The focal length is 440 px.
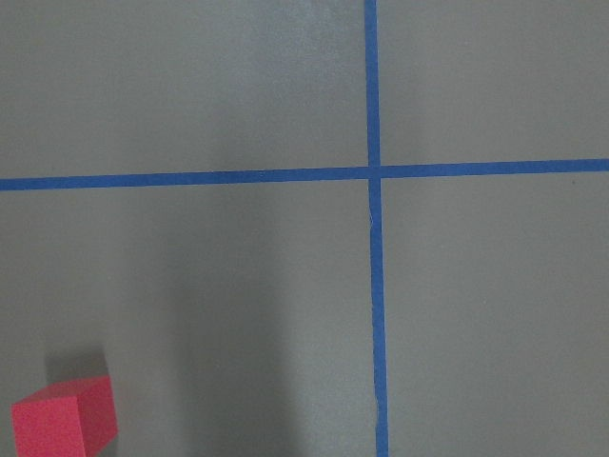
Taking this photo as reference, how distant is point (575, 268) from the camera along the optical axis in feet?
1.19

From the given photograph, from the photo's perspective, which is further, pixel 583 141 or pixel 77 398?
pixel 583 141

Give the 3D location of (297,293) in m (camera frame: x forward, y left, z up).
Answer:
(0.366, 0.006, -0.056)

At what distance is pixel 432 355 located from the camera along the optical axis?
363 mm

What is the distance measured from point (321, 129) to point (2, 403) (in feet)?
1.17

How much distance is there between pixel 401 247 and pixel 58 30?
0.34 metres

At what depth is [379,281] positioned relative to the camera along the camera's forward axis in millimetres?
365

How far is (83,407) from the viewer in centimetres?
32.5

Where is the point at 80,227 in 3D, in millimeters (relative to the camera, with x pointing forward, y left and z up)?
(370, 189, 0)

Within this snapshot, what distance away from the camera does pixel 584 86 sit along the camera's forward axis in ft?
1.19

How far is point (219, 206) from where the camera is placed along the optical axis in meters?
0.37

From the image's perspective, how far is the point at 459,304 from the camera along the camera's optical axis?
36.3cm

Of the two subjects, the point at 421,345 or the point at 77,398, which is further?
the point at 421,345

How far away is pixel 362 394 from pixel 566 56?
1.073 feet

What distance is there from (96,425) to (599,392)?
40.4 cm

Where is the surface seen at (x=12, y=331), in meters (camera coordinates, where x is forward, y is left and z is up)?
(0.371, 0.247, -0.089)

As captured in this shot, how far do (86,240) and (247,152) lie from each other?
155 mm

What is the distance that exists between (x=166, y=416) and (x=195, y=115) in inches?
9.98

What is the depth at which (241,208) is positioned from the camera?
36.7 centimetres

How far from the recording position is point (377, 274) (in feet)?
1.20

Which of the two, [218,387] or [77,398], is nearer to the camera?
[77,398]
